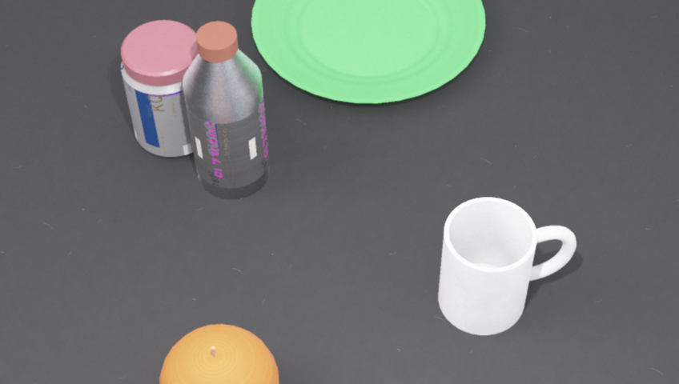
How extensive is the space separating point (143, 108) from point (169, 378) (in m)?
0.251

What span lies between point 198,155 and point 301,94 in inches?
5.49

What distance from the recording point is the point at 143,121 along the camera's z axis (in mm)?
985

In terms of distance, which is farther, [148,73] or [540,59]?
[540,59]

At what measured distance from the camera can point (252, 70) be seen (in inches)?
36.03

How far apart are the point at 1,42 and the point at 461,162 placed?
1.438 ft

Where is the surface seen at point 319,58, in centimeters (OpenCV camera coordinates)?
(-1.8, -12.0, 108.5)

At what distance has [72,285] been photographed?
3.086 ft

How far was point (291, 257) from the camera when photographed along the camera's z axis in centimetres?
95.4

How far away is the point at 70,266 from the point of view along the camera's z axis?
3.122ft

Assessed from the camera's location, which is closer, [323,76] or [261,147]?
[261,147]

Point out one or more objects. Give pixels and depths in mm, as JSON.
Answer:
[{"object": "bottle", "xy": [226, 115], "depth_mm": 911}, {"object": "mug", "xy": [492, 246], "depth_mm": 924}]

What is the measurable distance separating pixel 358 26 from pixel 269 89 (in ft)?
0.355

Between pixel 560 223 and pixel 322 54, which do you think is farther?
pixel 322 54

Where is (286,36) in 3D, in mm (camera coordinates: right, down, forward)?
(-48, -141, 1094)

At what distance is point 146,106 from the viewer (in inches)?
38.10

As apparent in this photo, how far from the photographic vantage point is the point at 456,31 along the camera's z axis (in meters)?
1.094

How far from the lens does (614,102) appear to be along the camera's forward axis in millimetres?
1052
